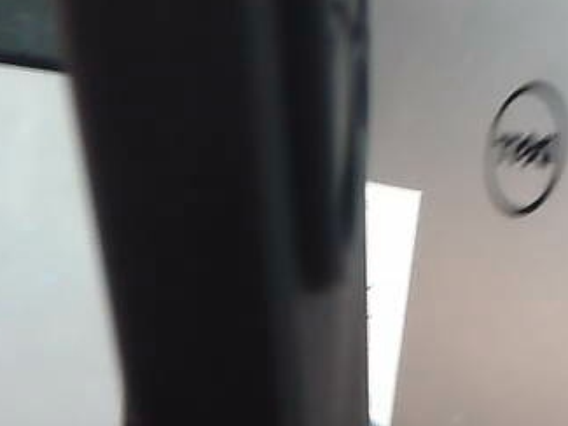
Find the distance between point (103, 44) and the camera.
Looks like 1.9 inches.
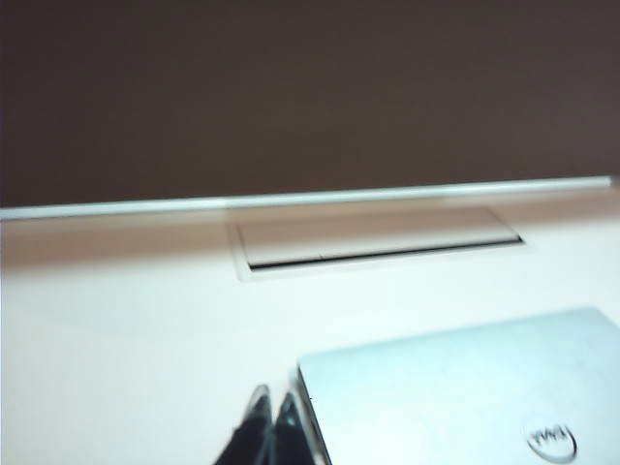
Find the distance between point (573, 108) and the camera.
Looks like 25.3 inches.
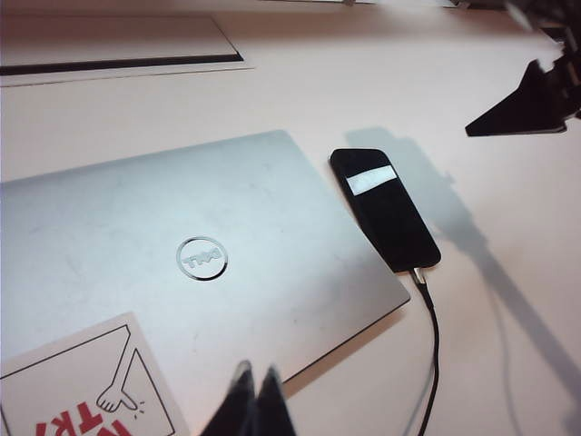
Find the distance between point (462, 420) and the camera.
Looks like 13.8 inches.
